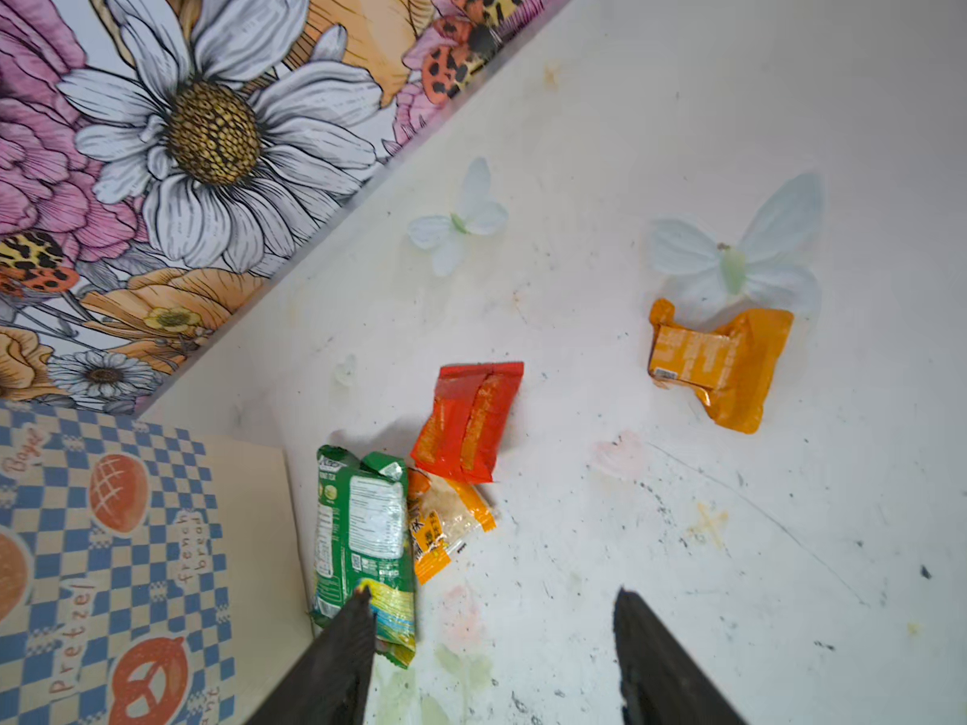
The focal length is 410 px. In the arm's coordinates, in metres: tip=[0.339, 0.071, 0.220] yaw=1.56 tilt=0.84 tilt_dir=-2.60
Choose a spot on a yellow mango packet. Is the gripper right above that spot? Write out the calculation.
Yellow mango packet: pixel (723, 364)
Going straight down, the gripper lands at: (647, 527)
Offset right in the image ≈ 0.054 m
Offset up in the image ≈ 0.094 m
Image right, in the arm's axes = (cos(yaw), sin(yaw)) = (cos(1.56), sin(1.56)) = (0.011, 1.000)
Image up, in the arm's axes = (-sin(yaw), cos(yaw)) = (-1.000, 0.011)
Move = offset right * image right + offset up * image up = 0.054 * (0.011, 1.000) + 0.094 * (-1.000, 0.011) = (-0.093, 0.055) m
New position = tip + move = (0.339, 0.071) + (-0.093, 0.055) = (0.246, 0.126) m
Length of the move = sqrt((-0.093)^2 + 0.055^2) = 0.108 m
Lined up (within 0.02 m)? 0.108 >= 0.02, so no
